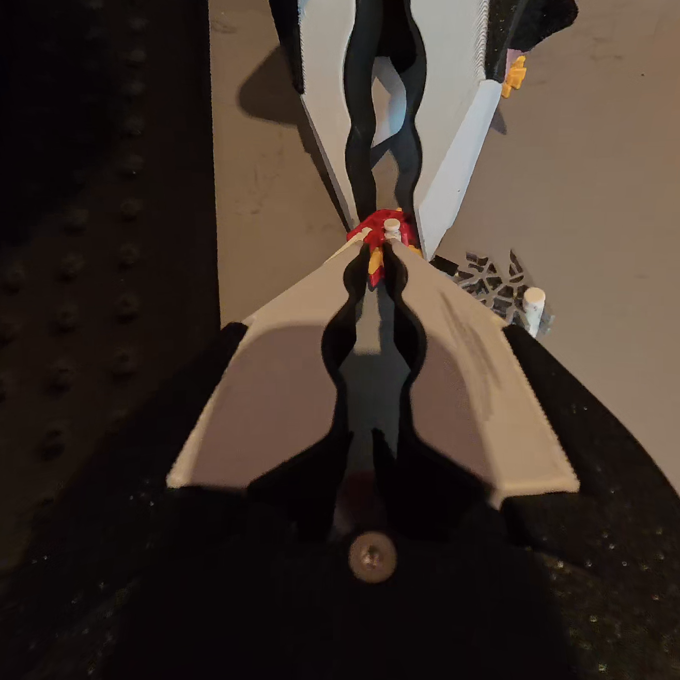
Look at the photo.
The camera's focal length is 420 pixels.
The distance between the lens and the point at x=550, y=474 is 6.5 centimeters.
The camera is separated from the point at x=65, y=428 by 15.7 centimeters.
In this image, the depth of the point at x=104, y=432 is roughly 15.5 centimeters.
Measured point to point, the point at x=104, y=432 and the point at x=647, y=132 are 25.4 centimeters apart.
